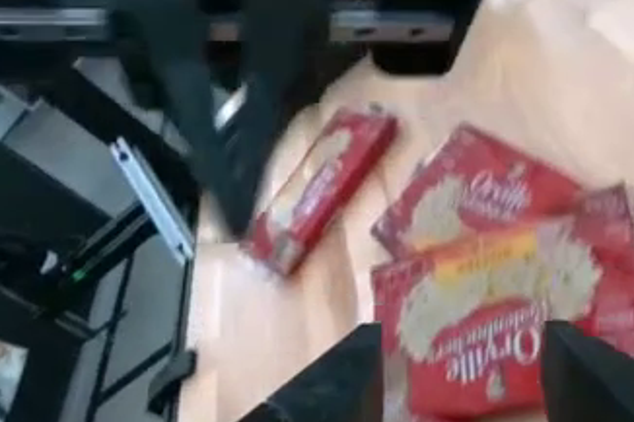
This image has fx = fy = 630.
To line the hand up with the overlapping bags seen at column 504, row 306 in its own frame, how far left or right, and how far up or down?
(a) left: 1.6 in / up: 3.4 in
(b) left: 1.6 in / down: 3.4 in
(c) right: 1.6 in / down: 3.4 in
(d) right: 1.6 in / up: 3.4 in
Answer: (c)
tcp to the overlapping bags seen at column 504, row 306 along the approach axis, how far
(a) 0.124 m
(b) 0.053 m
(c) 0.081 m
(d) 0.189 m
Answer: (d)
